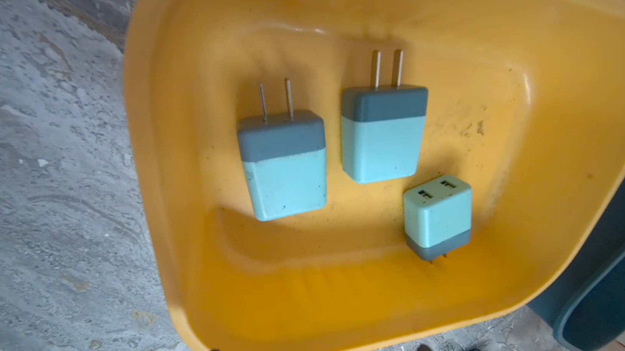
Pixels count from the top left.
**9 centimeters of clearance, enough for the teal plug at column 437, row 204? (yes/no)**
yes

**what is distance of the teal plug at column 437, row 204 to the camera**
16.9 centimeters

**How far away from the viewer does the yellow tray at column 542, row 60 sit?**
16.3 centimeters

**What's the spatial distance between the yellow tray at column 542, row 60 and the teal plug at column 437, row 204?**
10.7 centimeters

